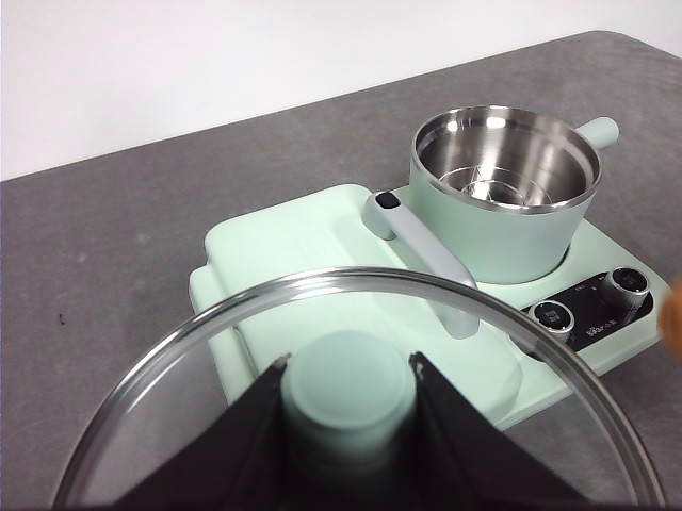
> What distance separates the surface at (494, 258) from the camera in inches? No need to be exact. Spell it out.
sixteen inches
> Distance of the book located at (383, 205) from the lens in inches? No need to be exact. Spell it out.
book not found
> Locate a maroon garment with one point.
not found
